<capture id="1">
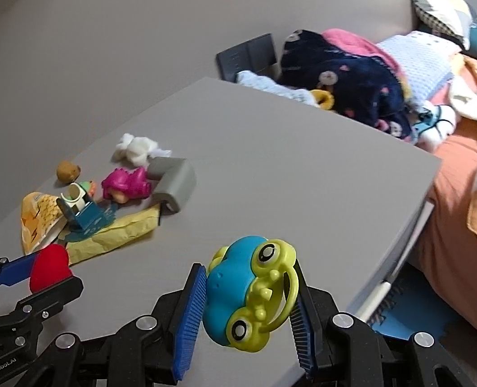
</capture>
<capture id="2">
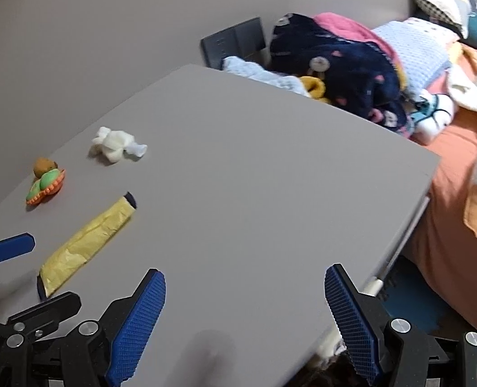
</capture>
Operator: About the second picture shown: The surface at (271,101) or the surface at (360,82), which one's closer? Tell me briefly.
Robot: Going with the surface at (271,101).
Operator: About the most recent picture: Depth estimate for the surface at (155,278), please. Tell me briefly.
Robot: Depth: 10.6 centimetres.
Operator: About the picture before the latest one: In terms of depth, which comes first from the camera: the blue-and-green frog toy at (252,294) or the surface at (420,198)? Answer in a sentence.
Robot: The blue-and-green frog toy at (252,294) is nearer.
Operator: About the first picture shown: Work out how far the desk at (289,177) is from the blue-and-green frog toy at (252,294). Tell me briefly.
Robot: About 21.0 centimetres, straight-line.
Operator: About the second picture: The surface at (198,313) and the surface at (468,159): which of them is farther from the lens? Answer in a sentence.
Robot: The surface at (468,159) is more distant.
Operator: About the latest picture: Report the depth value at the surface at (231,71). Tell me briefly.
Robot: Estimated at 54.5 centimetres.
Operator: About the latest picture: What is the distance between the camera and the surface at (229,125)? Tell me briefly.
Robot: About 33.9 centimetres.
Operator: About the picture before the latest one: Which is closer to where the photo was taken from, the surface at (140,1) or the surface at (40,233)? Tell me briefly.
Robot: Closer: the surface at (40,233)
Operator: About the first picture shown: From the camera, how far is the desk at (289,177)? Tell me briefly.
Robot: About 29.5 centimetres.
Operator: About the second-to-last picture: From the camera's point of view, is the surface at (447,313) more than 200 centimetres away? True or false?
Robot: False.
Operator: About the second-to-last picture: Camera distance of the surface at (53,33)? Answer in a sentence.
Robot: It's about 32.4 centimetres away.
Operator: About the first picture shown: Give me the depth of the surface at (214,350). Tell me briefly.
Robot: 18.7 centimetres or so.
